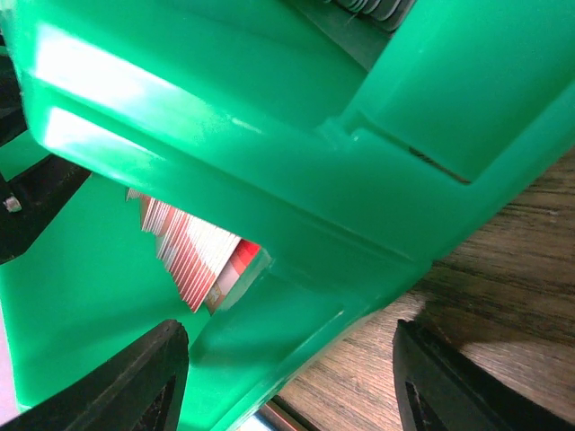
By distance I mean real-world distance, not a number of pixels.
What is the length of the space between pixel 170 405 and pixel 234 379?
0.02 metres

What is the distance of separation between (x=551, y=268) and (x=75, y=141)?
0.304ft

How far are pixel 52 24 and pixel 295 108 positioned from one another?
0.111 ft

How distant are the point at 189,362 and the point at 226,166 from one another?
0.07m

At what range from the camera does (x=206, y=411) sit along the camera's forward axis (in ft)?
0.36

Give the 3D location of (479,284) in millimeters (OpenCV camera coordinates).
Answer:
(46, 16, 82)

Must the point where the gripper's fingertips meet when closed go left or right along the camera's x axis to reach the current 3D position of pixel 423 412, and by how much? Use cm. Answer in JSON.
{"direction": "right", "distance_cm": 3.0}

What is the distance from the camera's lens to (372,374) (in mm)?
107

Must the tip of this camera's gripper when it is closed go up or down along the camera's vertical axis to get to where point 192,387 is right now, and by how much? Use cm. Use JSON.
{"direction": "down", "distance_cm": 1.8}

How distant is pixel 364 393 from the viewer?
0.11 metres

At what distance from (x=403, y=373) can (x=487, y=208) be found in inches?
2.17

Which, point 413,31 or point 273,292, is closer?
point 413,31

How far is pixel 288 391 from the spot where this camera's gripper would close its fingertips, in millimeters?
53

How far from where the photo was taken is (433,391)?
0.07 m

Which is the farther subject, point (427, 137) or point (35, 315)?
point (35, 315)

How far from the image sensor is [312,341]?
0.08 meters

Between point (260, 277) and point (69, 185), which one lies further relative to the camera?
point (69, 185)

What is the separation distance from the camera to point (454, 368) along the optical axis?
0.07 metres

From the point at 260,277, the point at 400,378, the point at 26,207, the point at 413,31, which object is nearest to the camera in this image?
the point at 413,31

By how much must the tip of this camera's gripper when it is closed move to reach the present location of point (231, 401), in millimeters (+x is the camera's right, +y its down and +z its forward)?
(-18, 21, 8)

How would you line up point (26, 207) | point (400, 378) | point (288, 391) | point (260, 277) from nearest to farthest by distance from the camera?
point (260, 277) → point (400, 378) → point (26, 207) → point (288, 391)

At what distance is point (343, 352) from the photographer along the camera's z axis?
4.50 inches

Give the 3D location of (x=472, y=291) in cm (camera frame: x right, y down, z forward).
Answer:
(4.5, 1.8, 8.4)

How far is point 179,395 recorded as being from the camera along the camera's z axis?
9.2 centimetres

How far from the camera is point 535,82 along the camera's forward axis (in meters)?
0.04

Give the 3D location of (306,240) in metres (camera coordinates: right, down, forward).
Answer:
(0.004, 0.004, 0.060)

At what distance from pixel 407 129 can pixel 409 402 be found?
0.07 metres
